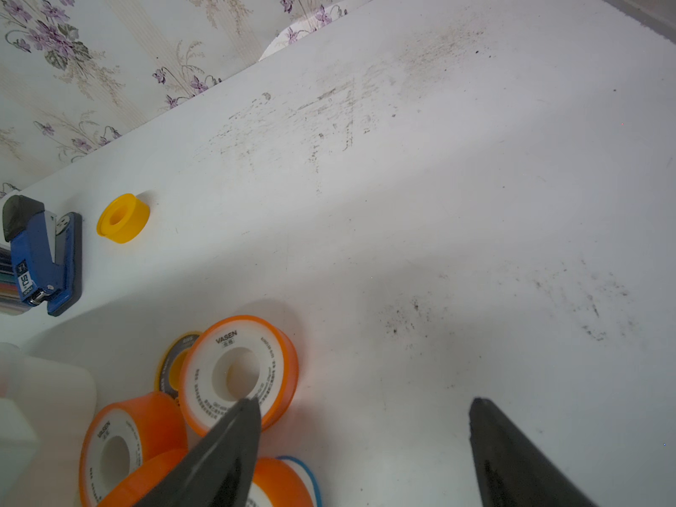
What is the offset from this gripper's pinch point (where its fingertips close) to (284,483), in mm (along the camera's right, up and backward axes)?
(-35, -60, -54)

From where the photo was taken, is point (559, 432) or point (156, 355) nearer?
point (559, 432)

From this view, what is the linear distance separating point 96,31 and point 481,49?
52.3 cm

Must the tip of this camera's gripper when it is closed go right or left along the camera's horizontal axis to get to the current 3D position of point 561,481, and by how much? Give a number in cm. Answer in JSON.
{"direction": "right", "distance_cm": 4.1}

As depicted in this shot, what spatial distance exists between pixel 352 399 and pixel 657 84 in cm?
31.8

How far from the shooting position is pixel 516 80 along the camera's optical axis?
0.250 meters

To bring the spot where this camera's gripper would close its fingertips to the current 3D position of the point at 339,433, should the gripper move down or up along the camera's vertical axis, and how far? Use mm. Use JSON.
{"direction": "down", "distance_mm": 57}

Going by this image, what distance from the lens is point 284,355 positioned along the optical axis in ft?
0.625

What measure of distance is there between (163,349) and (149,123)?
0.383 meters

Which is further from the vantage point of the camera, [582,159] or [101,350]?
[101,350]

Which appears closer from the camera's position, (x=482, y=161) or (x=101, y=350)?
(x=482, y=161)

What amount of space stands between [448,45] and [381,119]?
11.6 cm

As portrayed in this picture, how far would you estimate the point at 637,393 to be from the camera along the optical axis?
136mm

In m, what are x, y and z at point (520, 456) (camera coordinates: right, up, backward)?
(0.044, -0.045, -0.065)

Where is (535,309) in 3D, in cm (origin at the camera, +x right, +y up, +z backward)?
(12.3, -3.2, -16.9)

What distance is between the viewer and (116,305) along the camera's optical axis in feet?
1.026

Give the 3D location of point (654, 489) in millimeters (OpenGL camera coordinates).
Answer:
(146, -102, -121)

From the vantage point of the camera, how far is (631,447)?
0.425ft

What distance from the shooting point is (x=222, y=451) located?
7.5 centimetres

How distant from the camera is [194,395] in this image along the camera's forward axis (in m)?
0.189

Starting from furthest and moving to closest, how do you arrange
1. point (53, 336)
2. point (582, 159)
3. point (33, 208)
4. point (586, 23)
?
point (33, 208)
point (53, 336)
point (586, 23)
point (582, 159)

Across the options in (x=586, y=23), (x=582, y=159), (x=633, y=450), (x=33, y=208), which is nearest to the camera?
(x=633, y=450)

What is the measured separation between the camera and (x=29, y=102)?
0.482 meters

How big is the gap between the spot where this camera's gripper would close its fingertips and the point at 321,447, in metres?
0.110

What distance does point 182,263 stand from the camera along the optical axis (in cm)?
30.5

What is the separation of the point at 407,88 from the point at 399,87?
0.035 ft

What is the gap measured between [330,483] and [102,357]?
250mm
